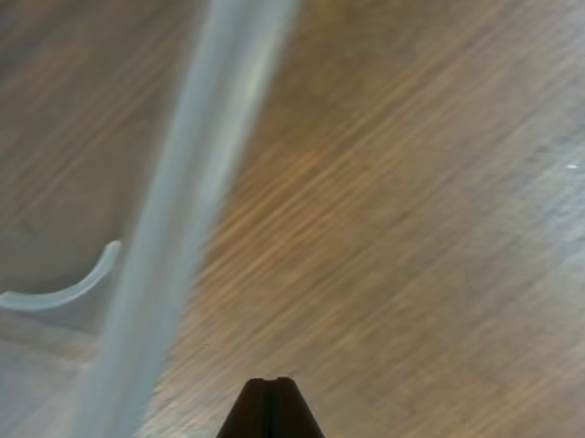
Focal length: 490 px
Prompt: Depth of the surface at column 142, row 361 from the viewer? Use a full sentence.
Response: The z-distance from the camera to the surface at column 142, row 361 is 14.6 centimeters.

Prompt: What's the depth of the surface at column 560, row 238 in this frame? Use a full sentence.
Response: Seen from the camera, the surface at column 560, row 238 lies at a depth of 14.6 centimeters.

Prompt: How far back from the lens is the surface at column 340, row 180? Use a full sentence.
Response: The surface at column 340, row 180 appears at a camera distance of 13.7 centimeters.

Prompt: So how far away from us is the surface at column 362, row 426 in this picture? Use a full sentence.
Response: The surface at column 362, row 426 sits 15.7 centimeters from the camera.

Prompt: Looking at this photo, would you say the surface at column 109, row 422 is nearer to the camera than the surface at column 256, row 395? (Y/N)
Response: N

Prompt: Estimate the true distance between the surface at column 560, row 238 and the surface at column 256, row 395. Use a full sentence.
Response: Measured point to point, the surface at column 560, row 238 and the surface at column 256, row 395 are 10.9 centimeters apart.

Prompt: Depth reading at the surface at column 484, row 383? Use a full sentence.
Response: The z-distance from the camera to the surface at column 484, row 383 is 15.7 centimeters.

